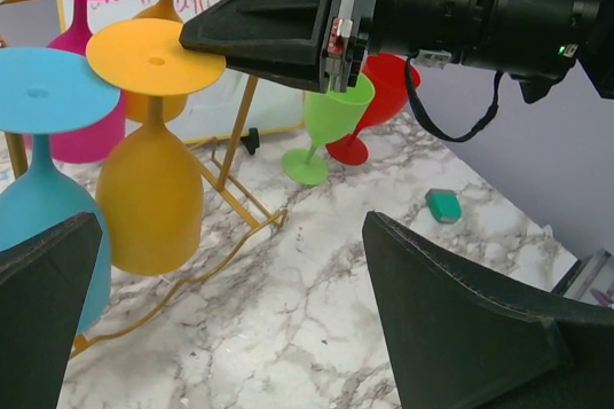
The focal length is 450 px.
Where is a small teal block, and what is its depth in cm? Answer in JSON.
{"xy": [445, 206], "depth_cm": 69.1}
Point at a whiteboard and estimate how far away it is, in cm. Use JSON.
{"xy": [276, 110], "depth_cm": 70.0}
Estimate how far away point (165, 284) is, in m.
0.524
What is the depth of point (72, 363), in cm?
44.6
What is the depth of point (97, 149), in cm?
39.1
